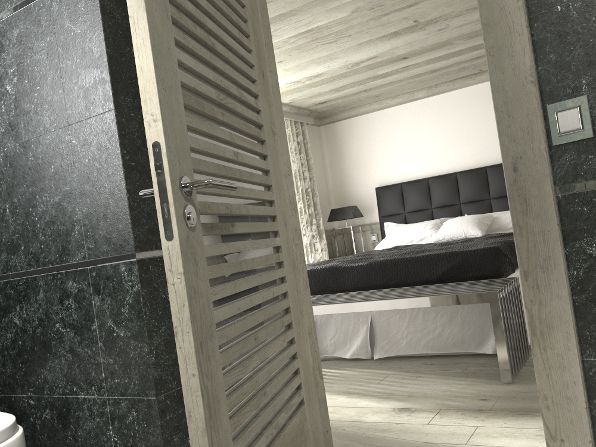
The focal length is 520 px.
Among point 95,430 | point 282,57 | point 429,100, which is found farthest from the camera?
point 429,100

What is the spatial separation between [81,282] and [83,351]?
0.29 m

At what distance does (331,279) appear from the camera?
14.5 feet

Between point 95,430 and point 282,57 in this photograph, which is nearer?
point 95,430

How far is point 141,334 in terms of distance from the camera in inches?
82.2

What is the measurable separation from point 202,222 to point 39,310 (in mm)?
1218

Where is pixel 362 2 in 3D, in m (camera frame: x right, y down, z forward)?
(0.50, -1.71, 4.01)

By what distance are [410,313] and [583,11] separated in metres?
2.86

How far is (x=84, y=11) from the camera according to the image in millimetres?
2169

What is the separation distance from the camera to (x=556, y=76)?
4.98ft

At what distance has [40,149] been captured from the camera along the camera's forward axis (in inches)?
94.1

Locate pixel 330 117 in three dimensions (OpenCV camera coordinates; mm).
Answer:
(479, -1542, 7600)

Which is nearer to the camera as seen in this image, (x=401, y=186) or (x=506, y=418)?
(x=506, y=418)

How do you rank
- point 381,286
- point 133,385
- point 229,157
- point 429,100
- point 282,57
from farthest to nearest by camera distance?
point 429,100
point 282,57
point 381,286
point 133,385
point 229,157

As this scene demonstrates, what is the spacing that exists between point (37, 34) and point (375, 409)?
2.48m

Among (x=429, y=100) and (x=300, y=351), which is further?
(x=429, y=100)

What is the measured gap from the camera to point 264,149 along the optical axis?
227 cm

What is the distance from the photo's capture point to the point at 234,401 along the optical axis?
1619 mm

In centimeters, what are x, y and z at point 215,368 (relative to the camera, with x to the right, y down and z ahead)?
(-23, 41, 154)

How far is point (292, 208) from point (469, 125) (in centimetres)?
470

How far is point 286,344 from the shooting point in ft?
7.28

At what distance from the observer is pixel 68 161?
2.28 m

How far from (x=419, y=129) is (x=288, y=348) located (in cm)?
532
